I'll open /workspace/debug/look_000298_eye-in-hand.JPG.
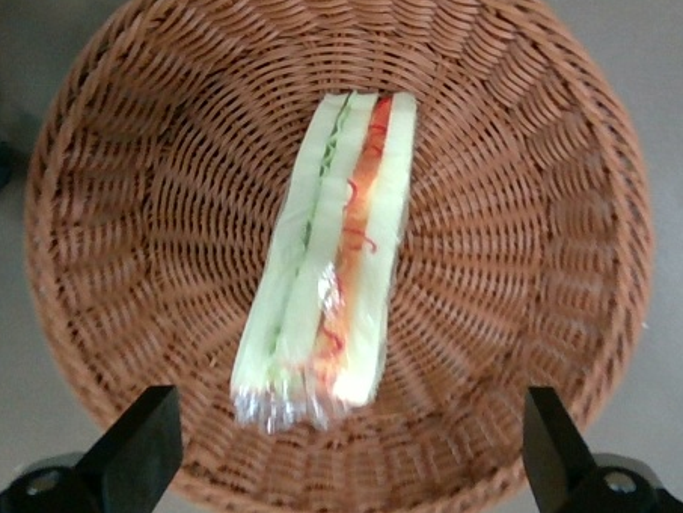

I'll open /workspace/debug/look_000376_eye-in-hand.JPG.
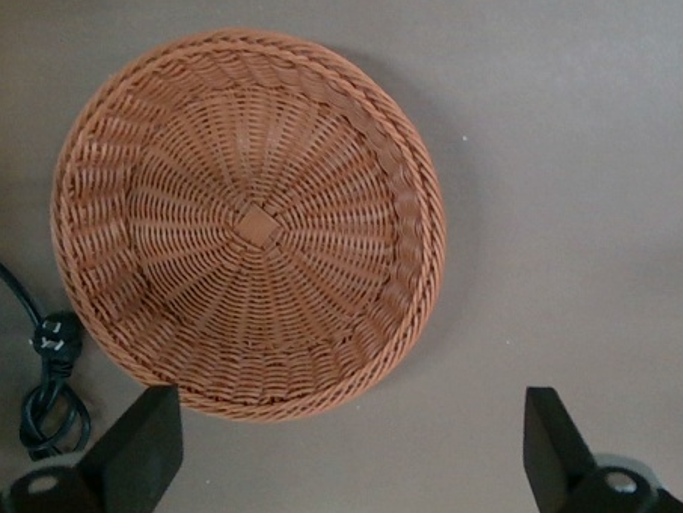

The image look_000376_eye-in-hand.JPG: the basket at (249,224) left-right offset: left 106 millimeters
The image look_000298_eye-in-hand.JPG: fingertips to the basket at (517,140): 181 millimeters
